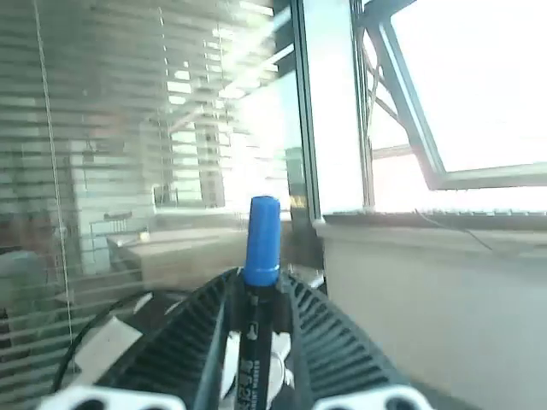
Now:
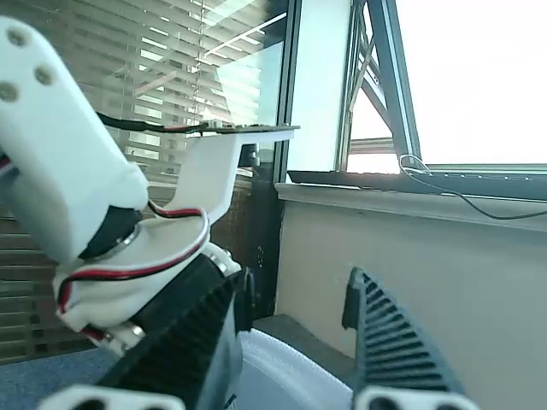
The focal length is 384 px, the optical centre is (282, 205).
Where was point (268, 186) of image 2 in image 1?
[306, 224]
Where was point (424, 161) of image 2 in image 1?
[447, 171]
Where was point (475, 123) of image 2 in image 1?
[488, 131]
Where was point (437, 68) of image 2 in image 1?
[443, 84]
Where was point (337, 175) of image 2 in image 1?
[363, 217]
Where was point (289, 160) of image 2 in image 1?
[320, 196]
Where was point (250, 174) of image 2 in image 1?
[289, 218]
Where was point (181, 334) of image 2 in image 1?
on the gripper
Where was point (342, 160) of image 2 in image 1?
[368, 184]
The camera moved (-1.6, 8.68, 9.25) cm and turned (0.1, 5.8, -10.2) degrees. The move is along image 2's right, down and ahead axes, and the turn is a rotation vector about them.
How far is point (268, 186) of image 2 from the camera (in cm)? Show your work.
Same point in image 1: (306, 224)
Lens distortion: small
Without the rotation = (306, 224) rotated by (-0.1, -5.8, 10.2) degrees = (263, 225)
Shift in y = 225 - 186 = 39 px
Pixels from centre = 225 - 205 = 20 px
Depth = (focal length · move down - pixels from centre · move ahead) / shift = (384 · 8.68 - 20 · 9.25) / 39 = (3333.12 - 185) / 39 = 3148.12 / 39 = 80.7 cm
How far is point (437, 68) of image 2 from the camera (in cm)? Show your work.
Same point in image 1: (443, 84)
Lens distortion: small
Without the rotation = (443, 84) rotated by (-0.1, -5.8, 10.2) degrees = (417, 115)
Shift in y = 115 - 68 = 47 px
Pixels from centre = 115 - 205 = -90 px
Depth = (focal length · move down - pixels from centre · move ahead) / shift = (384 · 8.68 - (-90) · 9.25) / 47 = (3333.12 - (-832.5)) / 47 = 4165.62 / 47 = 88.6 cm
